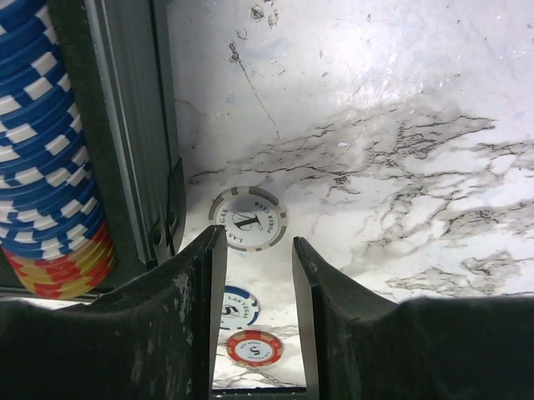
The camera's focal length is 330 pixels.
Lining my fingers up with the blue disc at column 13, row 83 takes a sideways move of 5.4 cm to the left.
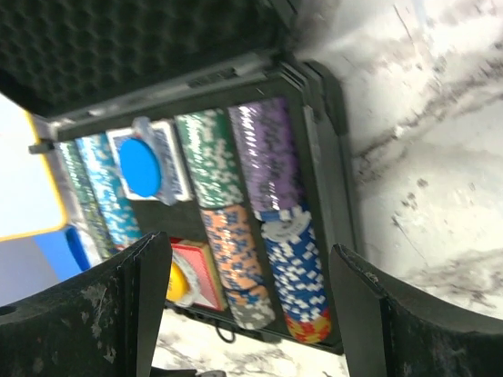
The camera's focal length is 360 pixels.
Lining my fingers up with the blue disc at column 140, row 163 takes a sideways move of 8.9 cm to the left.
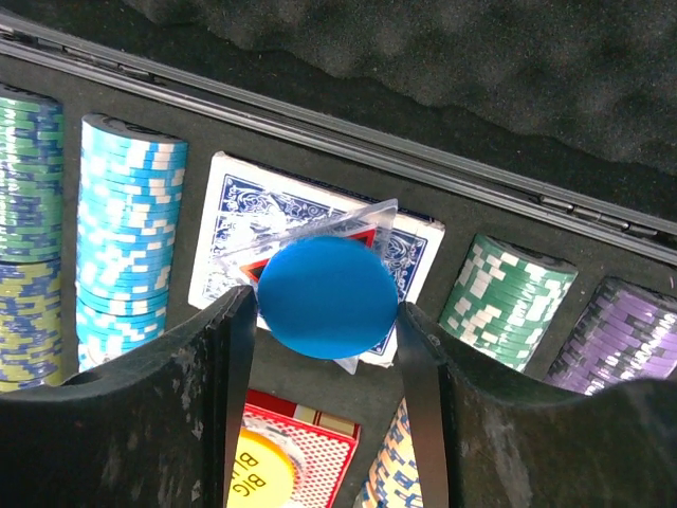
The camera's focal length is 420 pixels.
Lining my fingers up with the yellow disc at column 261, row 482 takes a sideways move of 3.1 cm to the left.
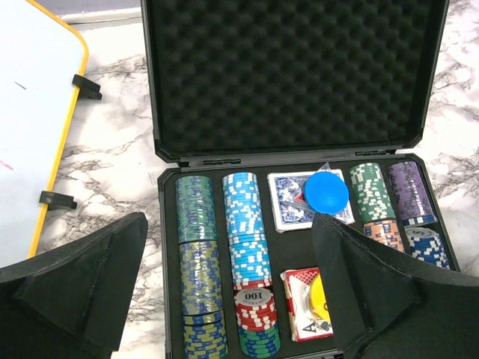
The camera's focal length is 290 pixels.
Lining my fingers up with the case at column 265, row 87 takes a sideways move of 3.4 cm to the right.
